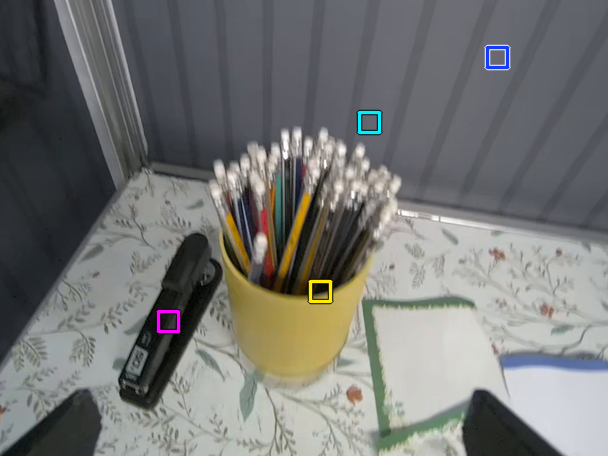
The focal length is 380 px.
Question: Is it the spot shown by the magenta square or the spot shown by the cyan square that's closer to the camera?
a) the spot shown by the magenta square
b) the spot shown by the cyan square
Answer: a

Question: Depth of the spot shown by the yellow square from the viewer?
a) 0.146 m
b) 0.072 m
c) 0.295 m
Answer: c

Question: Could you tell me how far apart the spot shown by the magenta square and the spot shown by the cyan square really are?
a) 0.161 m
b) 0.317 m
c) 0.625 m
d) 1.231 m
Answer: b

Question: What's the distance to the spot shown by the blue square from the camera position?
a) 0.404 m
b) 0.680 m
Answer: a

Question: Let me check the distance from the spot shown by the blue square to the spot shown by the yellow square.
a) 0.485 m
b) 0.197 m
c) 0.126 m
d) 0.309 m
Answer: d

